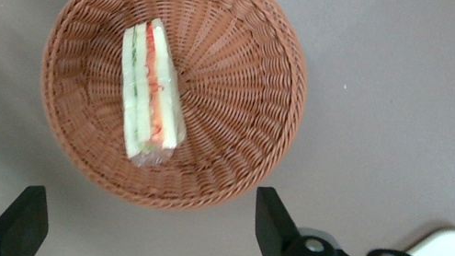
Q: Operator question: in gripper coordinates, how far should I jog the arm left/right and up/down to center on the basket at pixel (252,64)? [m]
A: right 0.099; up 0.024
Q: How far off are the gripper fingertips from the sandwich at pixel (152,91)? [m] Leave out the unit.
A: 0.194
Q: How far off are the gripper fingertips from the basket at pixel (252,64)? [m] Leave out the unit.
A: 0.286
